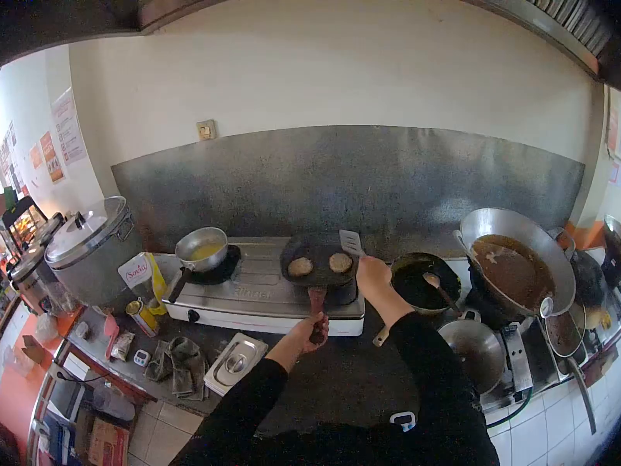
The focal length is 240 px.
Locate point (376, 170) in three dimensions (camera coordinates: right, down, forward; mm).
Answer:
(265, -250, 912)

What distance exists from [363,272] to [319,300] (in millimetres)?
166

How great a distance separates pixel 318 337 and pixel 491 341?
1.856 feet

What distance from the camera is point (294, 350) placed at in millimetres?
448

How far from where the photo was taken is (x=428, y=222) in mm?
1013

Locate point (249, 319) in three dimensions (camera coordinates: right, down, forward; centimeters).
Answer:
(-19.6, 28.0, 72.1)

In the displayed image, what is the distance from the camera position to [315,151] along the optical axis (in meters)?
0.898

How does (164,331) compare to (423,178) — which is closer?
(164,331)

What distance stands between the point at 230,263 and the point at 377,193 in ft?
2.125

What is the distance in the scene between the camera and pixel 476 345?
54.3 cm

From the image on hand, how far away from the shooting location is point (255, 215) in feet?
3.498

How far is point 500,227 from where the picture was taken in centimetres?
75.7

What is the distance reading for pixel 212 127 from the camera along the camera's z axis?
2.685ft

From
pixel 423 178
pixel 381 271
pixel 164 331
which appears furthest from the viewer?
pixel 423 178

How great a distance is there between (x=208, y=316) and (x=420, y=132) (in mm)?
1011

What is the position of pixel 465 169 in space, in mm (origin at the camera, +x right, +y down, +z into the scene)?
(665, -268, 835)

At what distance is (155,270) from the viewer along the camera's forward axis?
759 mm

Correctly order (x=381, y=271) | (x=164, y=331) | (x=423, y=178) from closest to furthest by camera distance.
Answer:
(x=381, y=271)
(x=164, y=331)
(x=423, y=178)

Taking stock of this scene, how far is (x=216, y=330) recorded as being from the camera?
71.5 centimetres

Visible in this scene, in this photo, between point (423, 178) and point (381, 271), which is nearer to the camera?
point (381, 271)

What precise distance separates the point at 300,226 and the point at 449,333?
760 millimetres

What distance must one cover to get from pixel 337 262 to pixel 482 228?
58.6 centimetres
